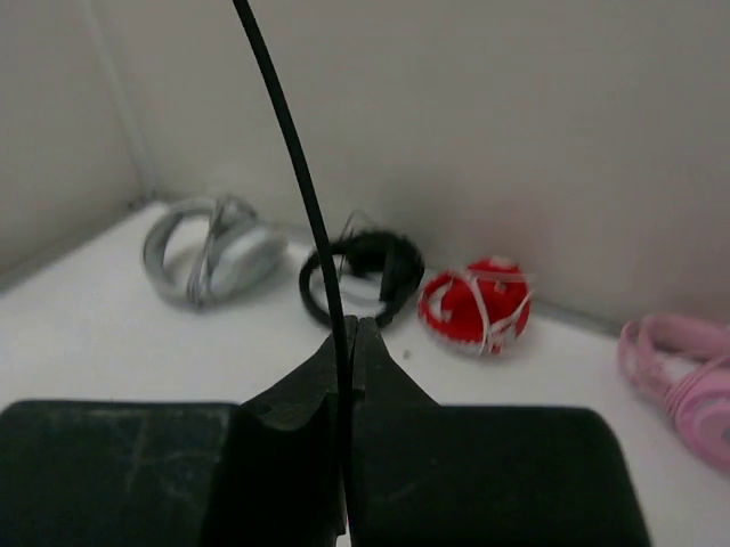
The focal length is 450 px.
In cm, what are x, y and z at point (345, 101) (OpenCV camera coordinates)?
(-4.2, -23.7, 62.9)

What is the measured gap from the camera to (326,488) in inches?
2.56

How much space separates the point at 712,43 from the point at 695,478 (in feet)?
1.41

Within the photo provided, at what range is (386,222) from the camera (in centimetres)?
71.8

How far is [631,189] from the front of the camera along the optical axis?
52.6 cm

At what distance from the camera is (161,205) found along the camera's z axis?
0.85m

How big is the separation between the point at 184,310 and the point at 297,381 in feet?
1.95

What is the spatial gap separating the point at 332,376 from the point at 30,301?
0.73 metres

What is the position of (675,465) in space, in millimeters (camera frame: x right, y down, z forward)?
(314, 204, 462)

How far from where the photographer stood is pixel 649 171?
0.51 m

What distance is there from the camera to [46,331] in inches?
23.24

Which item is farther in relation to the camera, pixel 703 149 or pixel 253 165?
pixel 253 165

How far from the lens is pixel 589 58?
1.544ft

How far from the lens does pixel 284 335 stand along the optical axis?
0.59 meters

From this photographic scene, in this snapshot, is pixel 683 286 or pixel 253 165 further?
pixel 253 165

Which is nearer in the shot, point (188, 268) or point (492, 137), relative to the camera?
point (492, 137)

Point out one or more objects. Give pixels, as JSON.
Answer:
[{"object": "thin black cord", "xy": [298, 171]}]

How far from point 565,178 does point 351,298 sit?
12.87 inches
